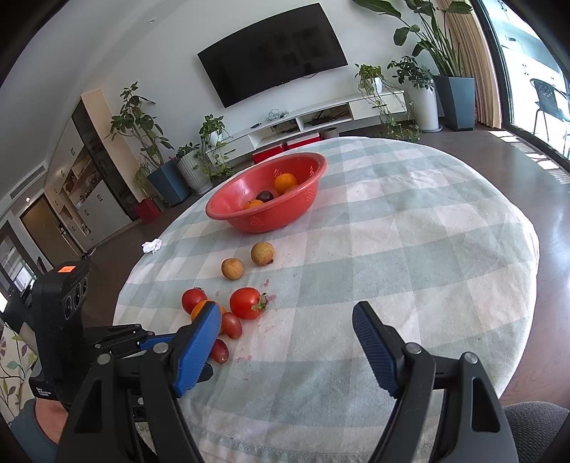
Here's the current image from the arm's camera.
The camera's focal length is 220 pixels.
Along the camera's viewing axis, the crumpled tissue at (x=151, y=245) is 421 millimetres out.
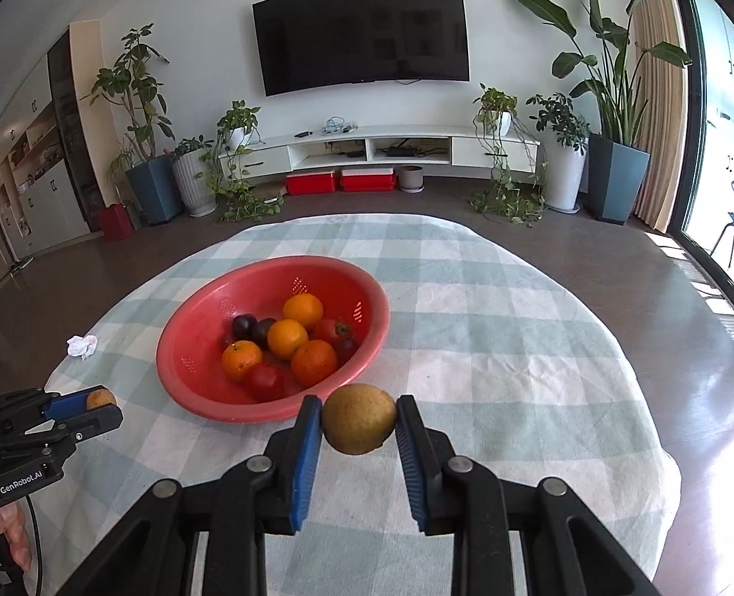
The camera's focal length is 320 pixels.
Along the camera's viewing axis, the round yellow-brown fruit at (x=360, y=419) is 107 millimetres out.
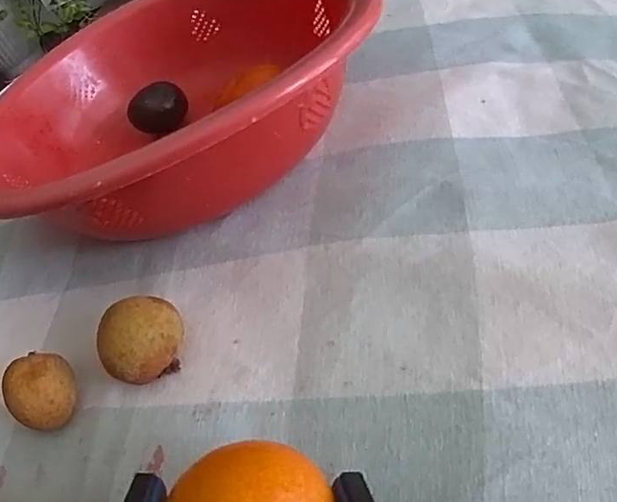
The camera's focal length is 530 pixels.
Along the camera's viewing axis, the dark plum at (x=158, y=107) is 250 millimetres out.
